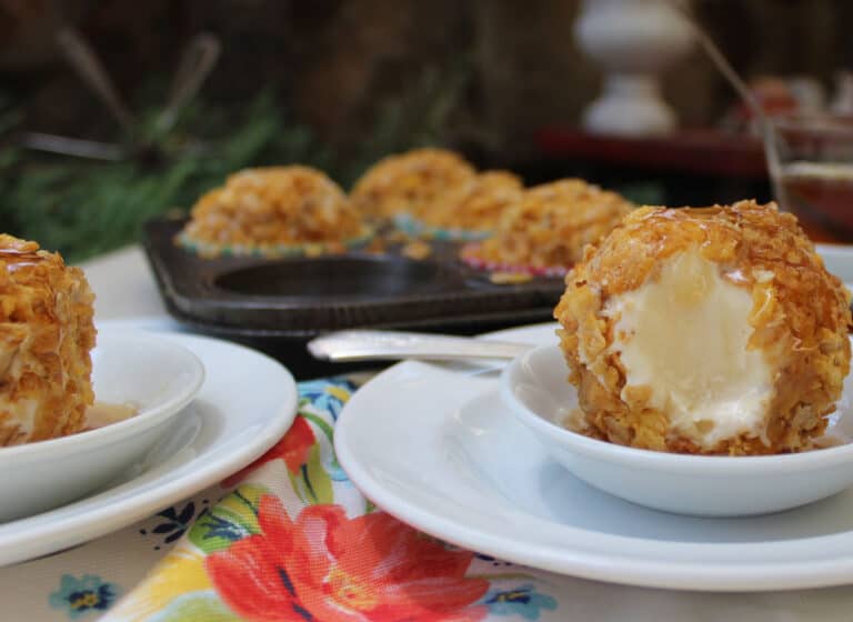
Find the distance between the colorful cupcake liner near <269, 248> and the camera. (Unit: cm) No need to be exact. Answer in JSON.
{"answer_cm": 63}

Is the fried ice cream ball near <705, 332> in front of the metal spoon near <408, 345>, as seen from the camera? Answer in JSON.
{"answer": true}

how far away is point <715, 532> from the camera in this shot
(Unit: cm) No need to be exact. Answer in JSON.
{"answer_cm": 34}

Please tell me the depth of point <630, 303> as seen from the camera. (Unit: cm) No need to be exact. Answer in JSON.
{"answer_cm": 35}

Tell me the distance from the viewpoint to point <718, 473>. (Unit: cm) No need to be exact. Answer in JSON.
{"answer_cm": 33}

